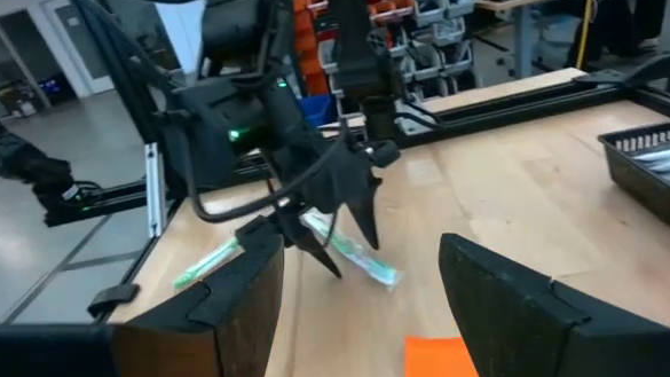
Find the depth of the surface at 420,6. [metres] Somewhere near 1.96 metres.
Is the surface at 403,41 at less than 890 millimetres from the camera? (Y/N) N
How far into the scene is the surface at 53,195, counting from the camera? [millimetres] 634 millimetres.
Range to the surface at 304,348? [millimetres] 322 millimetres, roughly.
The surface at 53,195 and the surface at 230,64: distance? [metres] About 0.54 metres, straight-line.
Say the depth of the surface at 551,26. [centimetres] The camera is 301 centimetres from the surface at 551,26.
